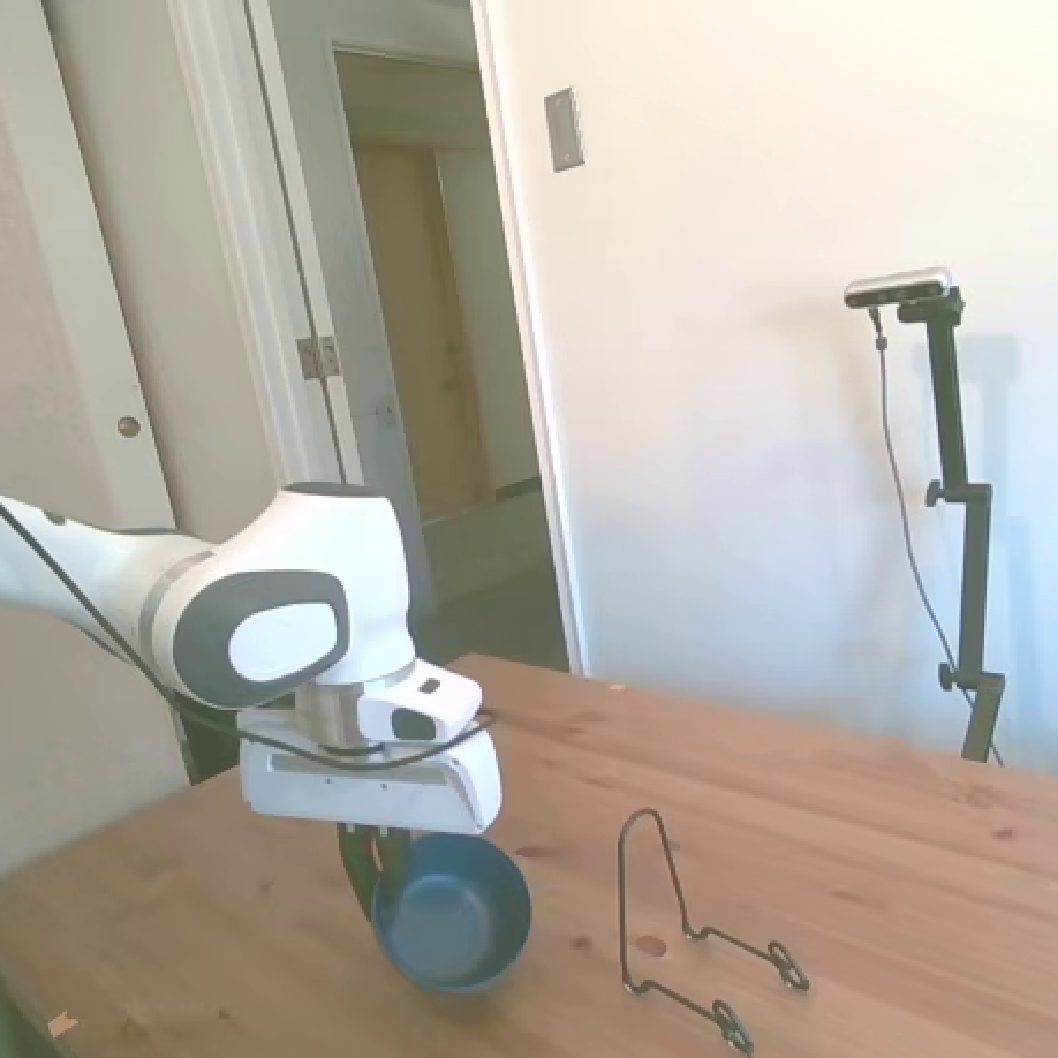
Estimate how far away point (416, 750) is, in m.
0.63
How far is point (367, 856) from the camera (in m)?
0.69
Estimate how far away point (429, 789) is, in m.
0.65
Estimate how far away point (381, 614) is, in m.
0.62
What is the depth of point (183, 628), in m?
0.53
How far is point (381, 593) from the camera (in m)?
0.62
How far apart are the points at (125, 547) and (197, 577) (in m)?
0.10
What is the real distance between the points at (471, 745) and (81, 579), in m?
0.28
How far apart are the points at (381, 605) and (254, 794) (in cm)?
20.1
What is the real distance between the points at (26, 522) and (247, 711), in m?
0.21
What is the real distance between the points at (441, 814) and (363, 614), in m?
0.16
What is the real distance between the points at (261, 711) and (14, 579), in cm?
19.9
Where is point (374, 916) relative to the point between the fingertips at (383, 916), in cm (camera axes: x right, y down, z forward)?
-0.4, -0.5, -1.2
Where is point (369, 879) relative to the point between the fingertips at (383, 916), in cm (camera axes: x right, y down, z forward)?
-0.6, -3.6, -2.0
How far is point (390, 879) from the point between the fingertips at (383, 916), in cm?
4.7
